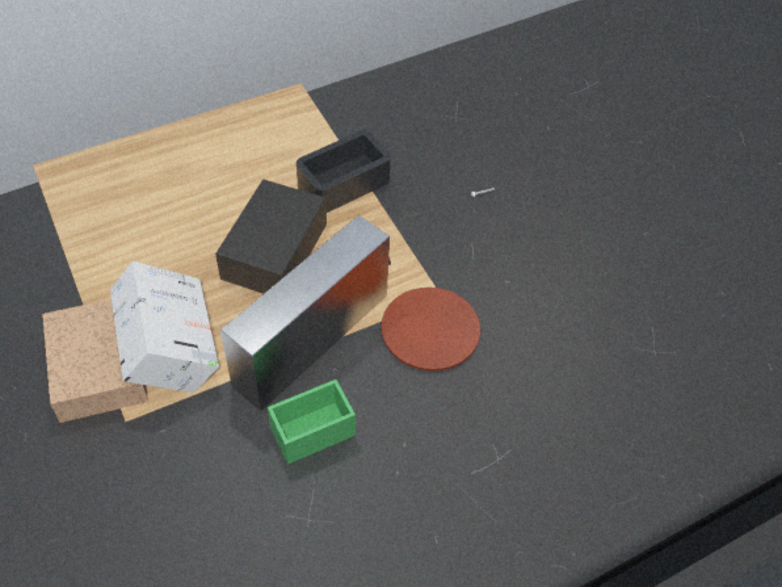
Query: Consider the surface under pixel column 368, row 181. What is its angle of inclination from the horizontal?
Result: 90 degrees.
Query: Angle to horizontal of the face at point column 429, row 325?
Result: 0 degrees.
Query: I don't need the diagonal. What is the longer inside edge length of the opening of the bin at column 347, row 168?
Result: 83 mm.
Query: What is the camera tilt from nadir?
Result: 37 degrees.
